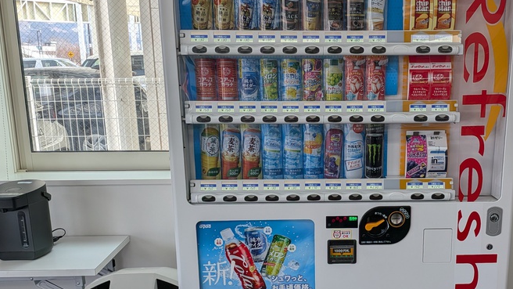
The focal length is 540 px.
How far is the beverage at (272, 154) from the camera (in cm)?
188.1
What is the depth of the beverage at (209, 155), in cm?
187.3
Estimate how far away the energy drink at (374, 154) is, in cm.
189.6
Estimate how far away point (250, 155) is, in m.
1.848
